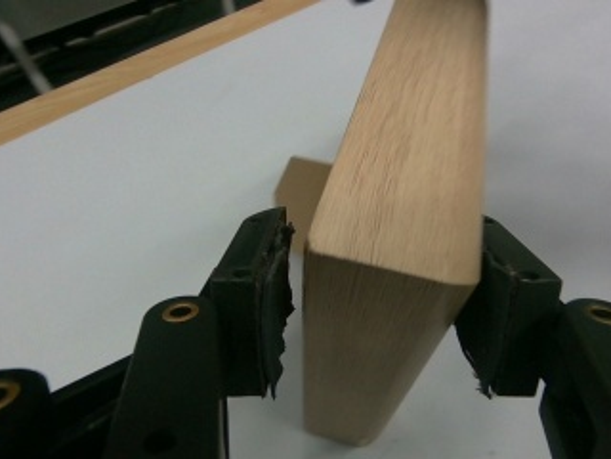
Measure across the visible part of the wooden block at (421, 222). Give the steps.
Physical size ~ 3.1 cm
Edge pixels: (316, 219), (480, 224)
Size in pixels = sqrt((480 - 316)**2 + (224 - 219)**2) = 164 px
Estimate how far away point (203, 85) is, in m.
0.34
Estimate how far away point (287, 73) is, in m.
0.34
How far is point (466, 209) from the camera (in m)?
0.08
